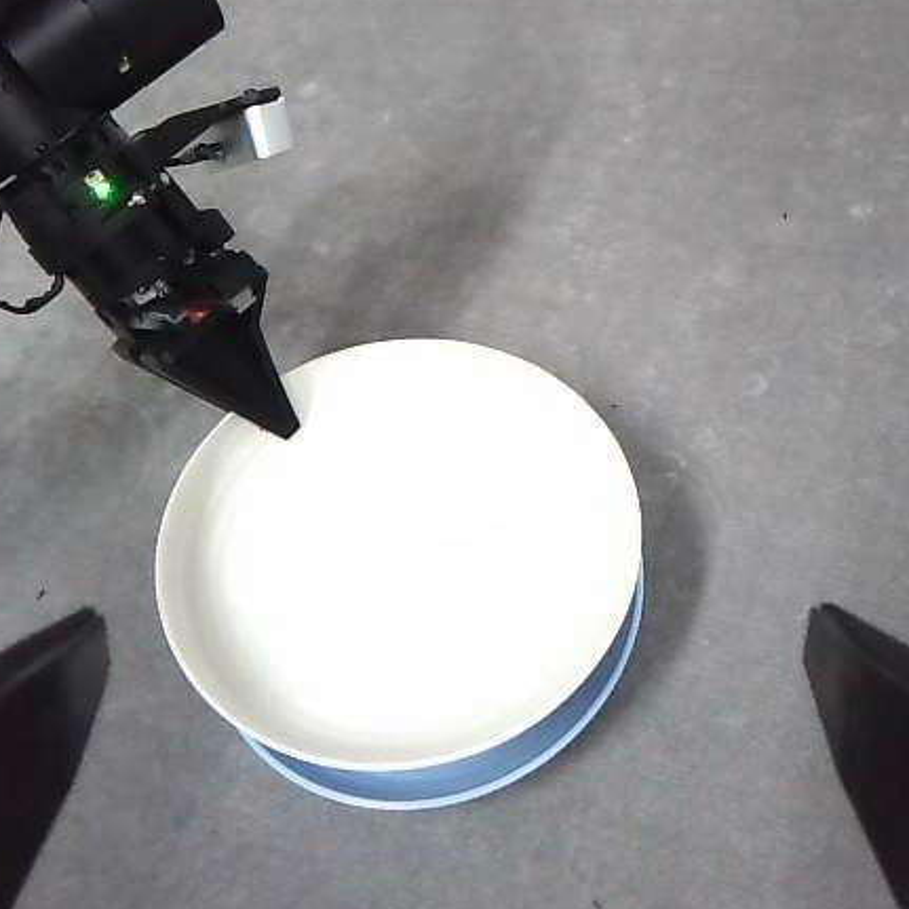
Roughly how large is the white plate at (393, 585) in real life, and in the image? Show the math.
Real size ≈ 20.0 cm
Edge pixels: (157, 554), (640, 554)
Size in the image = 640 - 157 = 483 px
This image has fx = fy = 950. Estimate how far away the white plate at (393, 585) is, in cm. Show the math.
Distance = focal length × real size / size in the image = 950 × 20.0 / 483 = 39.3 cm
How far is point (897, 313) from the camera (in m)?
0.494
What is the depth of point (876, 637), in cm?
11.0
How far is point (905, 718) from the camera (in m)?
0.098
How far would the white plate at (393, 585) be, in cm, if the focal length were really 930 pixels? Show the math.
Distance = focal length × real size / size in the image = 930 × 20.0 / 483 = 38.5 cm
